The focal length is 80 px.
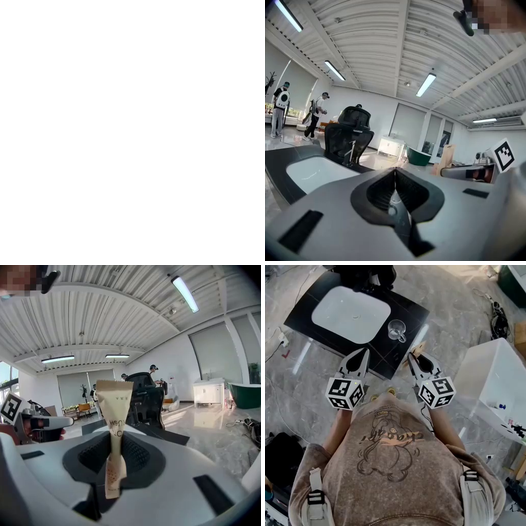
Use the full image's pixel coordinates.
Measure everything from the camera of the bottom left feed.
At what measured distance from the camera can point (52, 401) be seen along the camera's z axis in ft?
9.115

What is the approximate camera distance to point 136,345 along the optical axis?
3220 mm

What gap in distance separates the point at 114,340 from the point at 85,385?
2870 mm

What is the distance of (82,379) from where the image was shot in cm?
376.2

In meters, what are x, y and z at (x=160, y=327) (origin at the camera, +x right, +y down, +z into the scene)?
(1.154, -2.377, 2.177)

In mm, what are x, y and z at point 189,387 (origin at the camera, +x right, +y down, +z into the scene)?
(2373, -281, 2777)

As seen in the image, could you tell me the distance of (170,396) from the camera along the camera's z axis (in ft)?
9.952

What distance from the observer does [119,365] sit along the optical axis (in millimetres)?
4865

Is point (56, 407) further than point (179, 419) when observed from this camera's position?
Yes

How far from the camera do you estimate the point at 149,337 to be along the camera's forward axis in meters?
2.714

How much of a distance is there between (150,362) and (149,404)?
358.2 centimetres

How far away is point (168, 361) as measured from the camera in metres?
3.169

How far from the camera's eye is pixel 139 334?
8.018 feet

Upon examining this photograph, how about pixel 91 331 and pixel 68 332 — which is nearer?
pixel 68 332

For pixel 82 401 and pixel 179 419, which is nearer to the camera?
pixel 179 419

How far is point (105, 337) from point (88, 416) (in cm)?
363.7

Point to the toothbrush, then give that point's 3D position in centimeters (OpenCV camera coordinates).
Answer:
[114,402], at (-1.8, 0.8, 8.5)

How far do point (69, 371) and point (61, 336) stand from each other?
247.1cm
